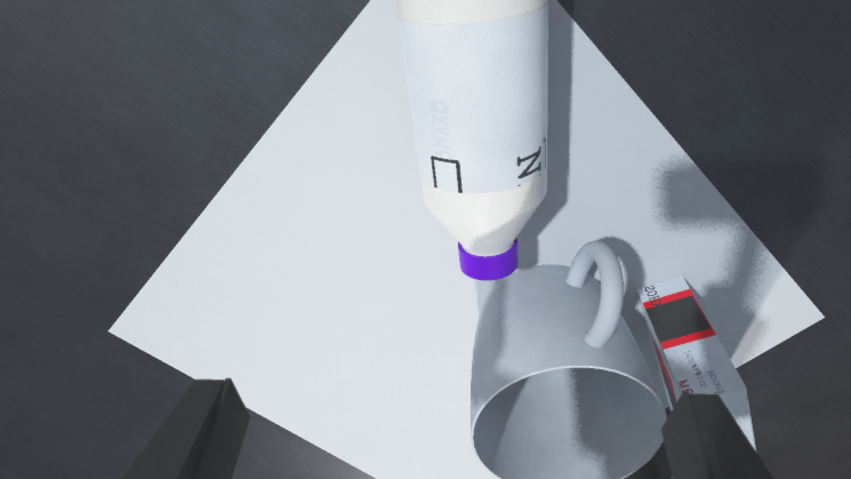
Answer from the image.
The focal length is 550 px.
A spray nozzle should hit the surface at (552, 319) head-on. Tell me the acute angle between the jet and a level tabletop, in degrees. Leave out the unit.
2
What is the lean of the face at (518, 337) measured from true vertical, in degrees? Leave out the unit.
2
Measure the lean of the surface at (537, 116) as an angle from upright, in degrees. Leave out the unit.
36
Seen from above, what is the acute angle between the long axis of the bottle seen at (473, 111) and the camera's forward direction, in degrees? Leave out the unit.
12
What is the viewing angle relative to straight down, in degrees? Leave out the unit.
31
